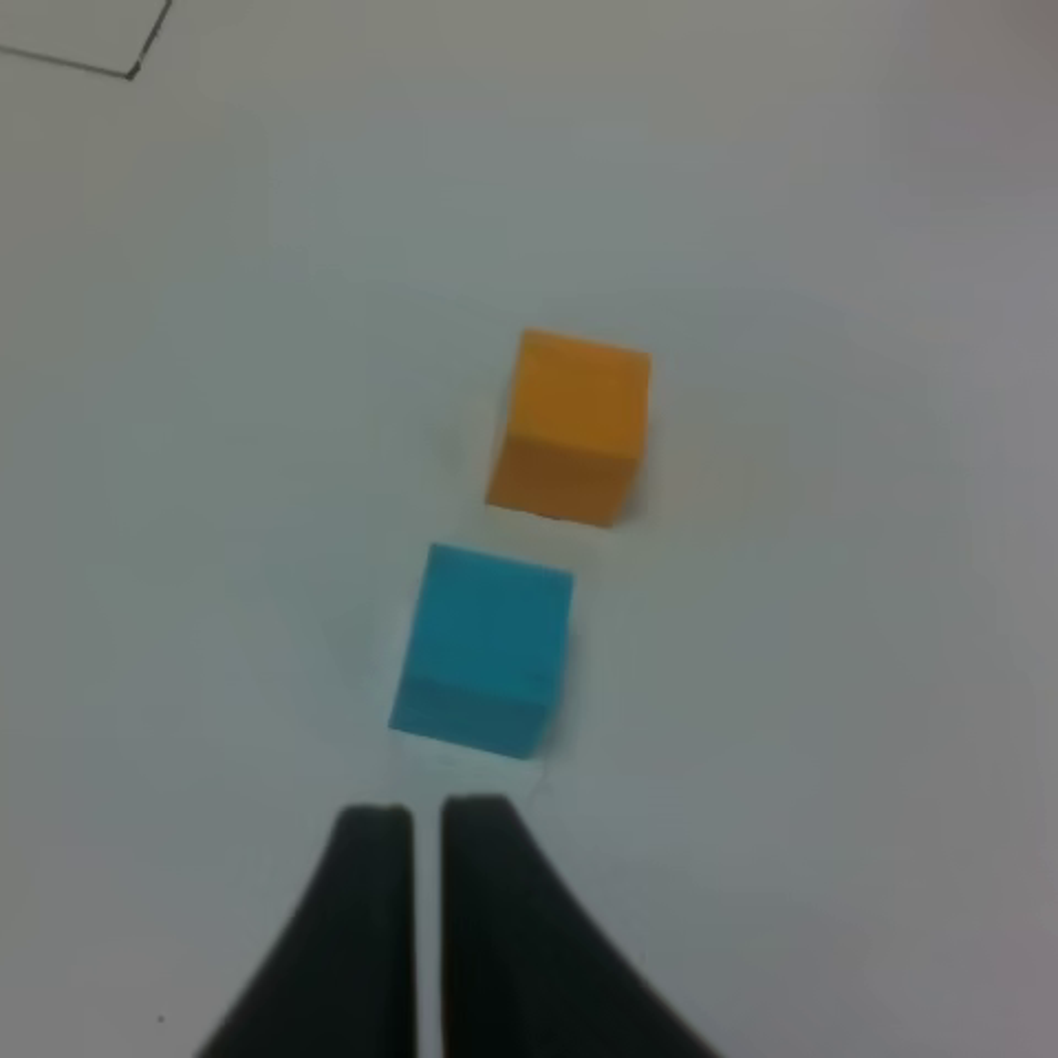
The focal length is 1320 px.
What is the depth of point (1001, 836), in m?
0.37
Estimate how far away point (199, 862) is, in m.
0.34
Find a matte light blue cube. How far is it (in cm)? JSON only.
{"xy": [481, 682], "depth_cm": 34.3}
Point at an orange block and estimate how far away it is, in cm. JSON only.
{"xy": [578, 408], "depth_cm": 38.8}
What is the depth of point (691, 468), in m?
0.43
